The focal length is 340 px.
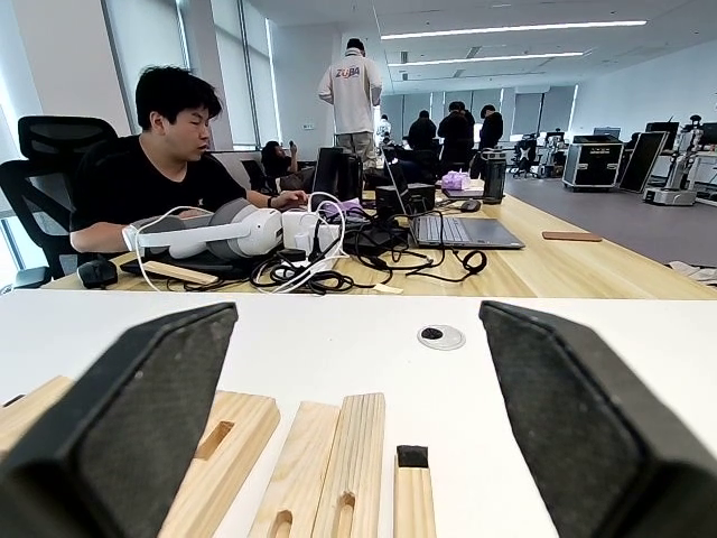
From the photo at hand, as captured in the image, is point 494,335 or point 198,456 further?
point 198,456

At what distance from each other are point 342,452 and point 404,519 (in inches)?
2.33

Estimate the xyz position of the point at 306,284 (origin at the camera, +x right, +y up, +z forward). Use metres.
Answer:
(-0.087, 0.011, 0.571)

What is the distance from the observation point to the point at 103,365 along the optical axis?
61mm

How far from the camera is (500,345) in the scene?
0.089 m

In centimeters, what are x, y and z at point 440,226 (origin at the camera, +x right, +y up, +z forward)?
(23.1, 17.6, 94.2)

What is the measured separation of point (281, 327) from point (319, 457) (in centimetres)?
24.0

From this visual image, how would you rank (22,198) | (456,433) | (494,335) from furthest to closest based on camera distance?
(22,198) → (456,433) → (494,335)

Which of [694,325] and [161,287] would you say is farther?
[161,287]

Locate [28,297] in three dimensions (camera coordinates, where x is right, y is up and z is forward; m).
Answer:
(-0.556, -0.012, 0.571)

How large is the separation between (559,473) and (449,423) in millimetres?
245

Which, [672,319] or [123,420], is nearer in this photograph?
[123,420]

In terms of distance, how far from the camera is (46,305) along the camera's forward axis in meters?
0.541

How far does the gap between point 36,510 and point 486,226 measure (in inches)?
40.14

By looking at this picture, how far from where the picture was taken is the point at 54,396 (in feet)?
0.998

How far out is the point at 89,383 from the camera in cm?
5.7

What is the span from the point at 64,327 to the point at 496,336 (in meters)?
0.588

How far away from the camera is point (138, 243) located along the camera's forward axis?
0.633m

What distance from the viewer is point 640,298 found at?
52.6cm

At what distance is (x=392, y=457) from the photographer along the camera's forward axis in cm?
26.2

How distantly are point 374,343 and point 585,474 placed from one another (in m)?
0.357

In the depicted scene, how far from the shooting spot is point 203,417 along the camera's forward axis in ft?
0.265

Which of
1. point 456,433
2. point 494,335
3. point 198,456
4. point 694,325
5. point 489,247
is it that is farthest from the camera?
point 489,247
